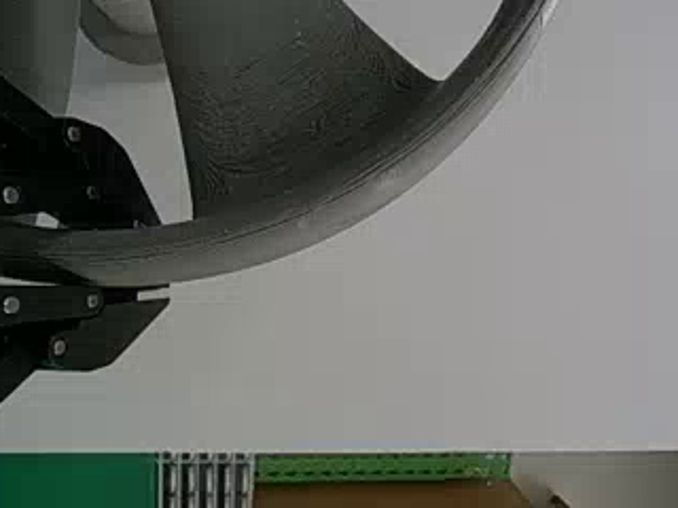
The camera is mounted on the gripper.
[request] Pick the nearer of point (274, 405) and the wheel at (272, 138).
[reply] Between point (274, 405) and the wheel at (272, 138), the lens is nearest to the wheel at (272, 138).
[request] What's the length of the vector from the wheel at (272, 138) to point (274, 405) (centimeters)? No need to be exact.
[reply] The segment joining the wheel at (272, 138) and point (274, 405) has a length of 26 cm.
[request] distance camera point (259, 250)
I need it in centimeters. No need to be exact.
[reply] The z-distance from the camera to point (259, 250) is 11 cm.
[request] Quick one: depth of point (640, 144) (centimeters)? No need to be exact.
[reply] Looking through the camera, point (640, 144) is about 35 cm away.
